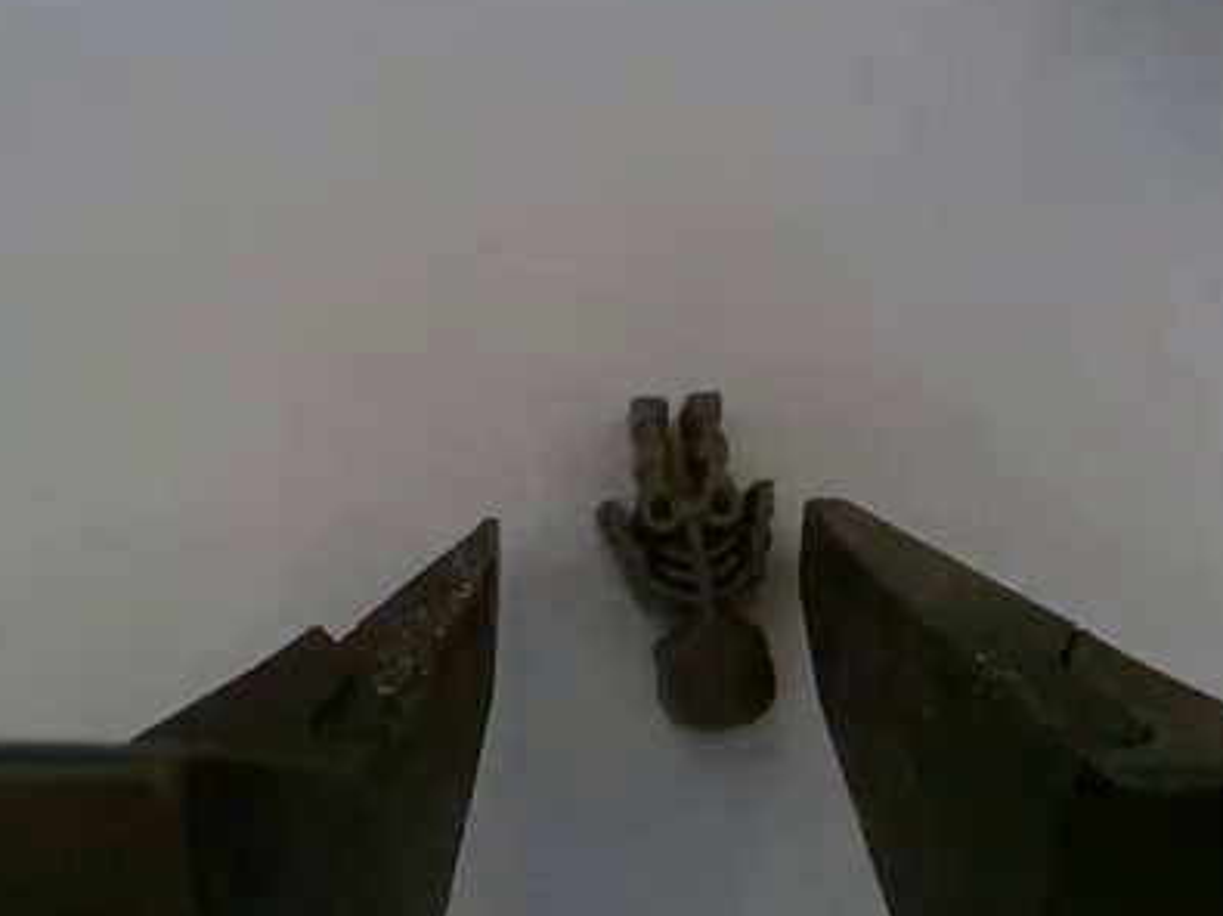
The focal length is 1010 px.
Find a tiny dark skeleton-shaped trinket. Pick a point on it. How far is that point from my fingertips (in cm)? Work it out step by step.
Where the fingertips would meet: at (628, 551), depth: about 11.0 cm
Tiny dark skeleton-shaped trinket: at (688, 540), depth: about 10.6 cm
Ahead = object depth - fingertip depth = 10.6 - 11.0 = -0.4 cm
Right of the fingertips: about 0.6 cm
Down from the fingertips: about -0.2 cm
Distance = sqrt(ahead^2 + right^2 + down^2) = sqrt((-0.4)^2 + 0.6^2 + (-0.2)^2) = 0.7 cm
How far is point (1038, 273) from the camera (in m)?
0.12
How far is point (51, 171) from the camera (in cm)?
12.6
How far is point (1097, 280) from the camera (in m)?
0.12
